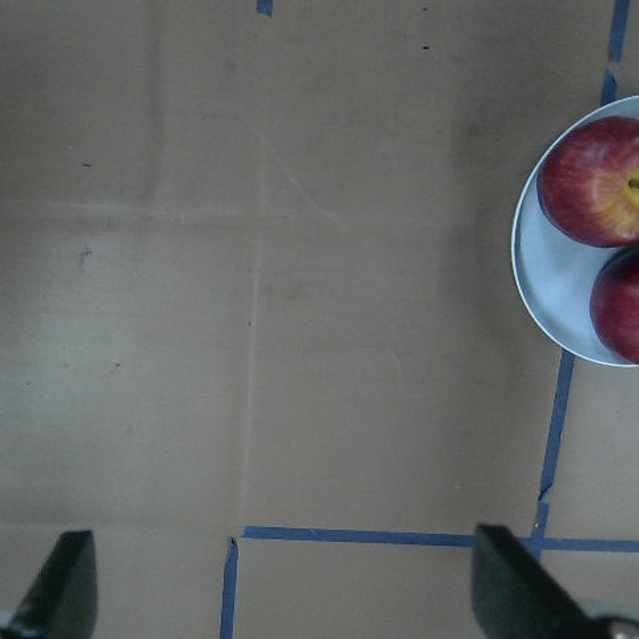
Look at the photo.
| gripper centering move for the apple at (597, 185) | 20 cm right, 12 cm up |
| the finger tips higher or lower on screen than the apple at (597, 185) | lower |
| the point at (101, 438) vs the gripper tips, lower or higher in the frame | higher |
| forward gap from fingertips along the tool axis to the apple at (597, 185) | 21 cm |
